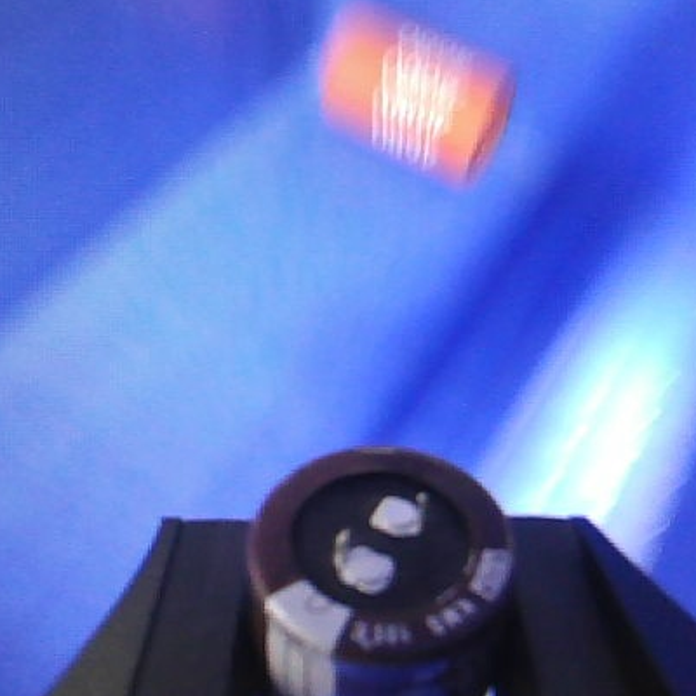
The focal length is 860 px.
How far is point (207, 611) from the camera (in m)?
0.092
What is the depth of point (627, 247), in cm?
40.8
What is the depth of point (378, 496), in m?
0.099
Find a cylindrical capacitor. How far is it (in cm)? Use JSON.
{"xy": [380, 557], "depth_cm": 9.1}
